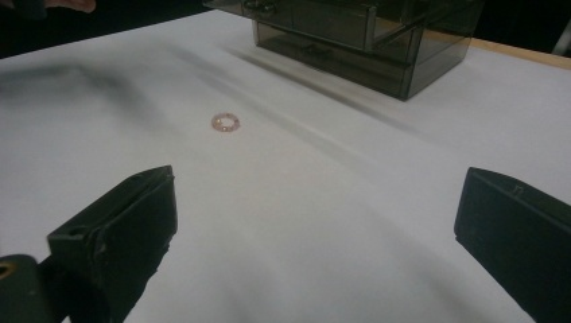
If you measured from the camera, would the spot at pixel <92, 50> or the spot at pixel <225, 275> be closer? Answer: the spot at pixel <225, 275>
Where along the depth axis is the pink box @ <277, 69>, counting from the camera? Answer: not in the image
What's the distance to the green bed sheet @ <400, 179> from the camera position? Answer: not in the image
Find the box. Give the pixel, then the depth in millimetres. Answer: <350, 32>, 210 mm
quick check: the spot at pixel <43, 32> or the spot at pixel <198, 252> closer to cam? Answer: the spot at pixel <198, 252>
